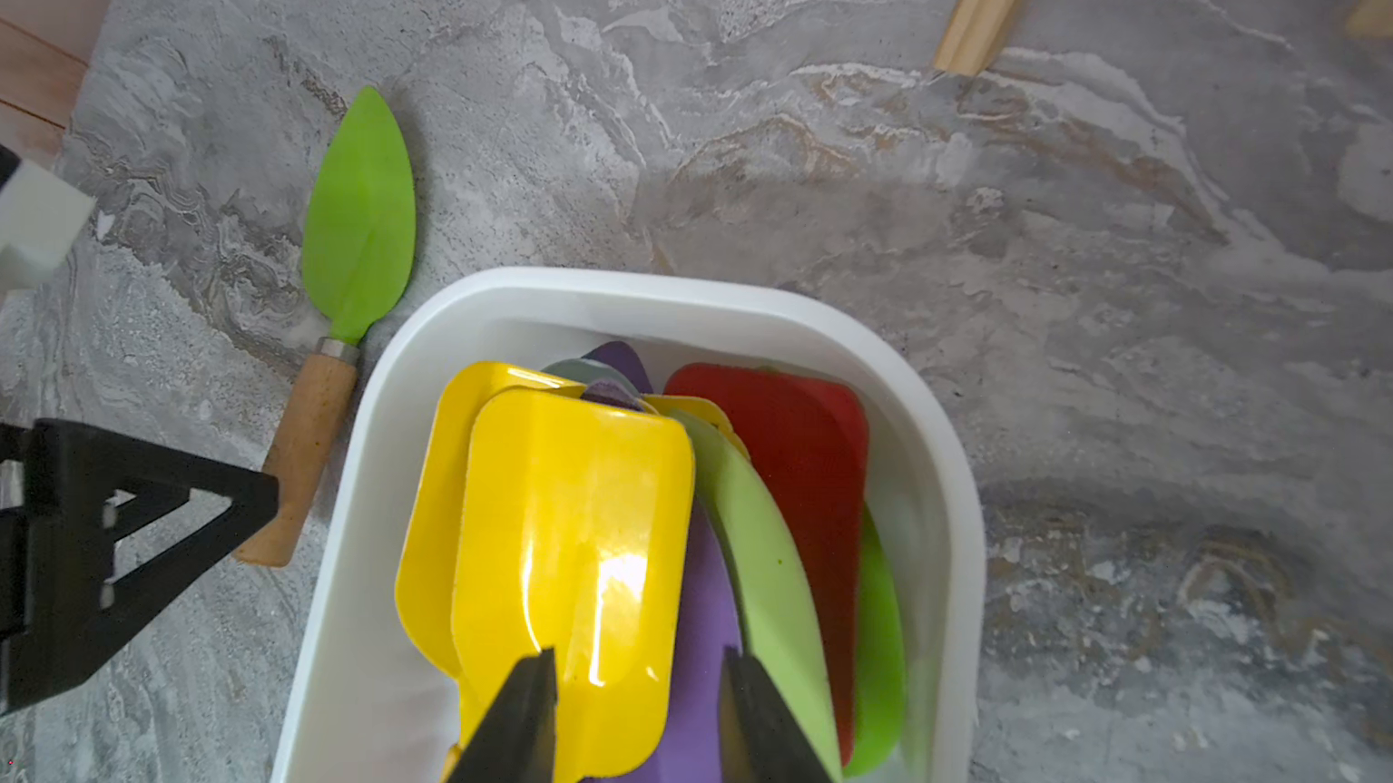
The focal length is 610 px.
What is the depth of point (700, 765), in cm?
14.1
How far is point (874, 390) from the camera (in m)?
0.134
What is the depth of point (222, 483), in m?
0.192
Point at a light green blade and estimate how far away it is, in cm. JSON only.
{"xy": [359, 240], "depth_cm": 28.1}
